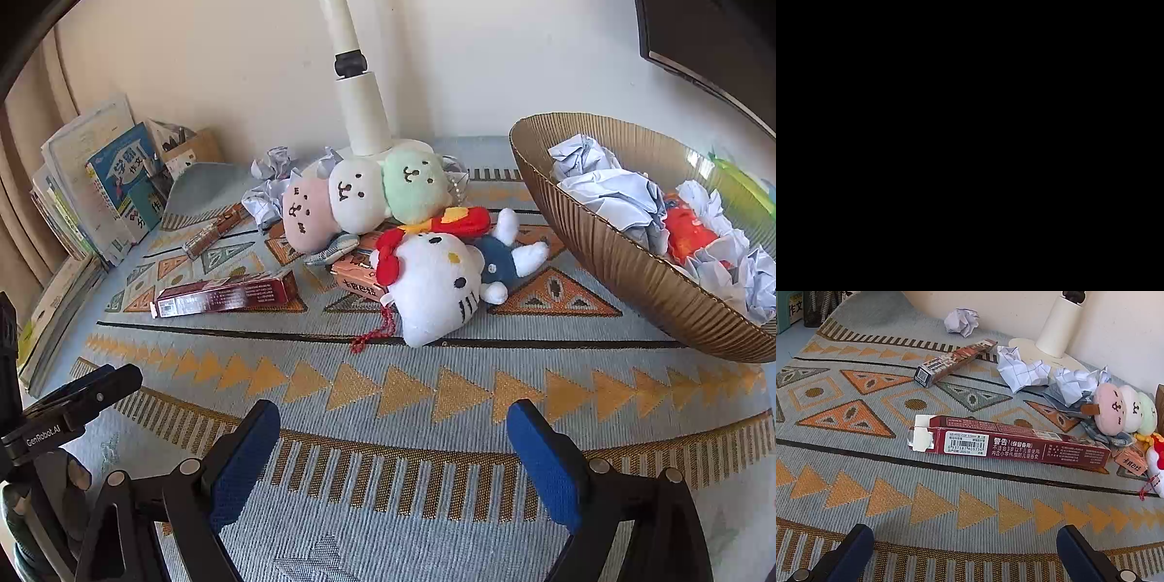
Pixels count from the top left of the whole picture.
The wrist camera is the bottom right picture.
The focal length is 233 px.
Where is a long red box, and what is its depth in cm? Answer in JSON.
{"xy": [1011, 445], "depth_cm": 16.8}
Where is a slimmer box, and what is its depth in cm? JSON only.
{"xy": [956, 362], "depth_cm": 22.8}
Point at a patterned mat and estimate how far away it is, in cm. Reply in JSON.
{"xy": [890, 511], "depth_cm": 12.8}
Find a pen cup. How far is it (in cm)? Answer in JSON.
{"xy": [822, 299], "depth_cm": 25.9}
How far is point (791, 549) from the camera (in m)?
0.095
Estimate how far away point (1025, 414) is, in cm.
22.4
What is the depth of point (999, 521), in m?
0.140
